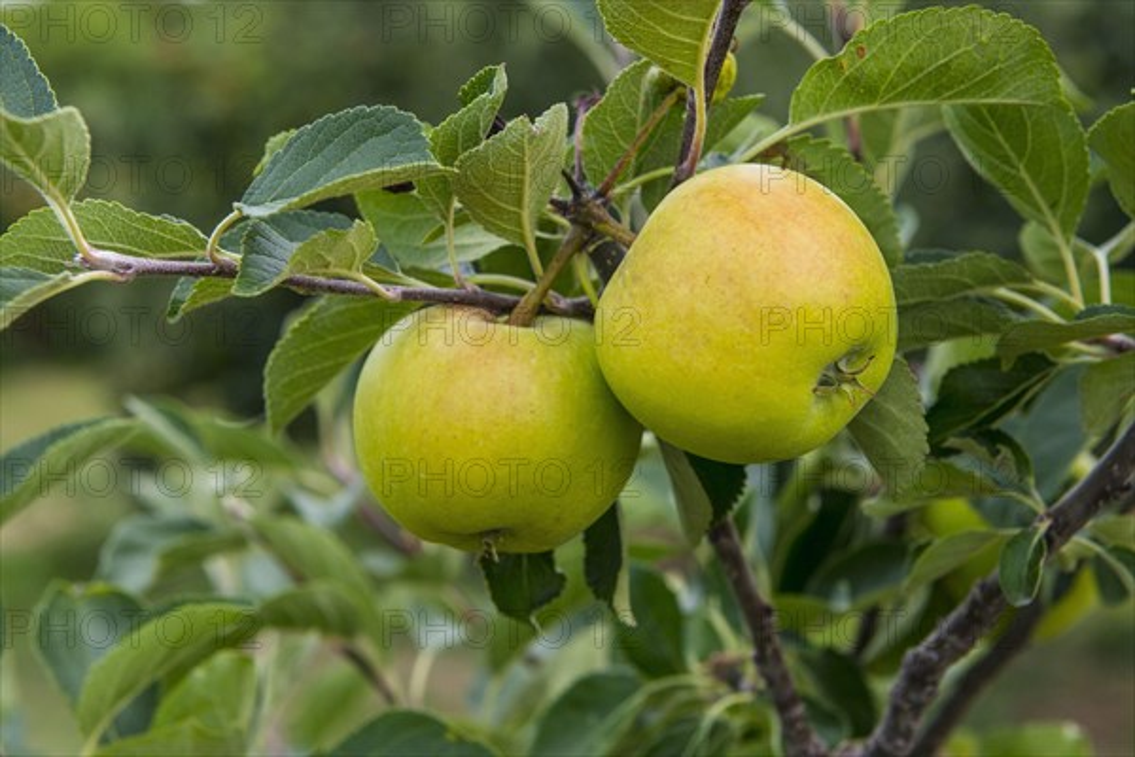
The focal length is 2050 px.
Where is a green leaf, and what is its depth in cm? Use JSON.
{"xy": [931, 67], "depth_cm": 53.3}
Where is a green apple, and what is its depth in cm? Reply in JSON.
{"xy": [748, 316], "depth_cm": 48.6}
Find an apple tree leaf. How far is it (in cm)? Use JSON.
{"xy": [341, 159], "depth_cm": 49.7}
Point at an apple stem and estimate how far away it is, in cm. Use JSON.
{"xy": [547, 279], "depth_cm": 53.6}
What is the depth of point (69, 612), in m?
0.71
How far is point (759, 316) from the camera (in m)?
0.49
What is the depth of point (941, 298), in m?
0.58
